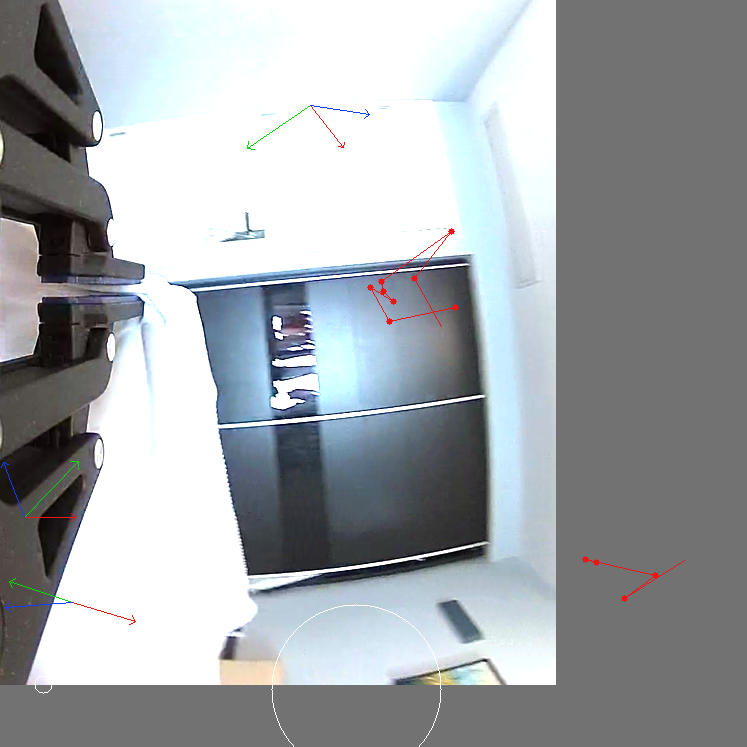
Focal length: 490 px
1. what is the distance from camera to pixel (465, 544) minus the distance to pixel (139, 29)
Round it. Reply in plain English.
In this image, pixel (465, 544) is behind pixel (139, 29) by roughly 3 feet.
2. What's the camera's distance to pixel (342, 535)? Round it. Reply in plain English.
Along the camera's viewing axis, pixel (342, 535) is 9 feet out.
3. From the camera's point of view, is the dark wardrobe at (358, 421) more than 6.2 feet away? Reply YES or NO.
YES.
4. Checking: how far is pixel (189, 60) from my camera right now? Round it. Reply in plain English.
From where the picture was taken, pixel (189, 60) is about 6 feet away.
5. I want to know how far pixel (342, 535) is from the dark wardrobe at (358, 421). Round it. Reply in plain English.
The real-world distance between pixel (342, 535) and the dark wardrobe at (358, 421) is approximately 2 feet.
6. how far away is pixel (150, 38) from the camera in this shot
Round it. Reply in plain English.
In camera coordinates, pixel (150, 38) has a depth of 6 feet.
